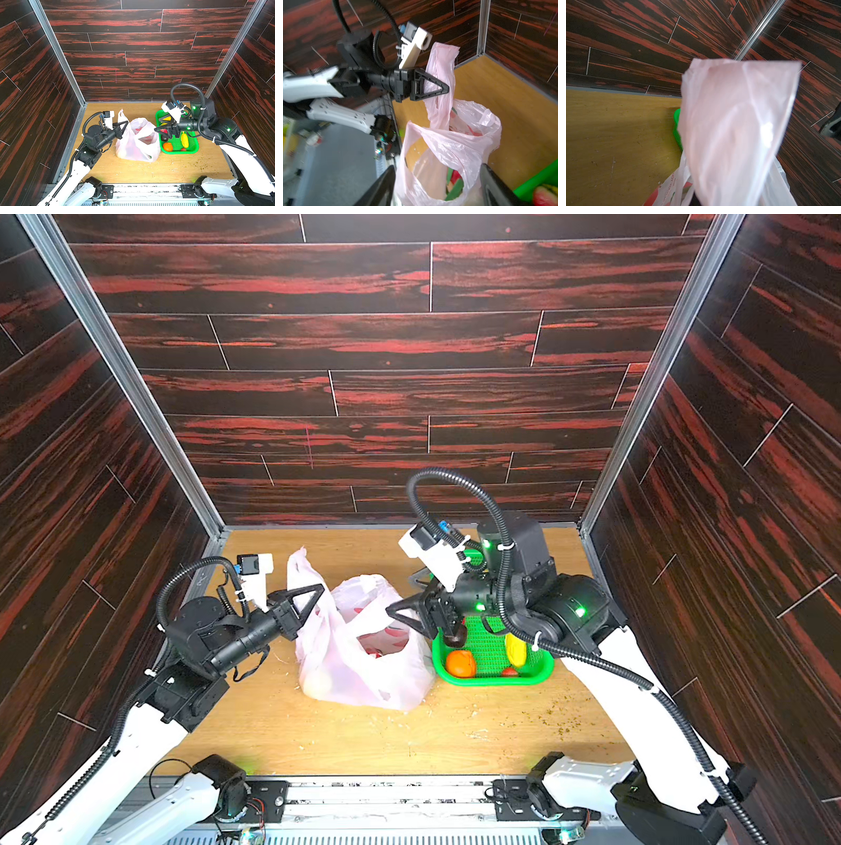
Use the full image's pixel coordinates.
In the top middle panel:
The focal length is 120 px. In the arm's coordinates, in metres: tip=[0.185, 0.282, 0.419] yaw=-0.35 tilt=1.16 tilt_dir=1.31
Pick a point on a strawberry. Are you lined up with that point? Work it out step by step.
Strawberry: pixel (546, 199)
Going straight down, the gripper lands at: (458, 197)
Offset right in the picture ≈ 0.243 m
Offset up in the picture ≈ -0.012 m
Picture right, in the arm's axes = (cos(yaw), sin(yaw)) = (cos(-0.35), sin(-0.35)) = (0.939, -0.343)
Picture up, in the arm's axes = (-sin(yaw), cos(yaw)) = (0.343, 0.939)
Move = offset right · picture right + offset up · picture up = 0.243 · (0.939, -0.343) + (-0.012) · (0.343, 0.939) = (0.224, -0.095) m
Target = tip + move = (0.185, 0.282) + (0.224, -0.095) = (0.409, 0.187) m
Distance to move = √(0.224² + (-0.095)²) = 0.243 m
Lined up (within 0.02 m)? 0.243 ≥ 0.02, so no
